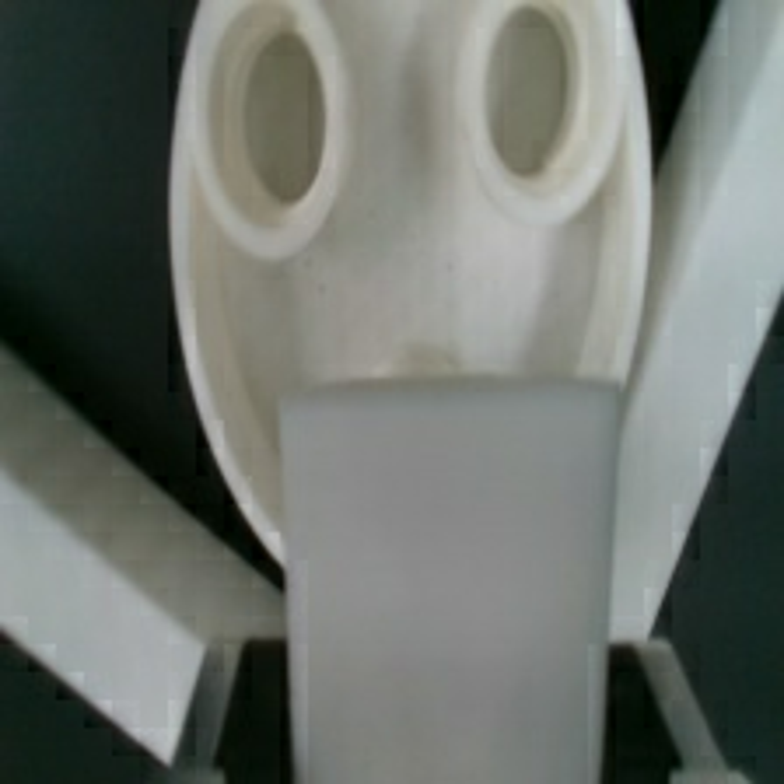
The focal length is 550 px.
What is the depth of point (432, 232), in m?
0.137
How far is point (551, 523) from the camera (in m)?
0.066
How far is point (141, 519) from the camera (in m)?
0.139
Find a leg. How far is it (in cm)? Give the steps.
Position in the image: (449, 579)
Edges: (288, 582), (607, 582)
Apparent size = 607 − 288 = 319 px
Physical size ≈ 3.9 cm
Depth = focal length × physical size / apparent size = 550 × 3.9 / 319 = 6.7 cm
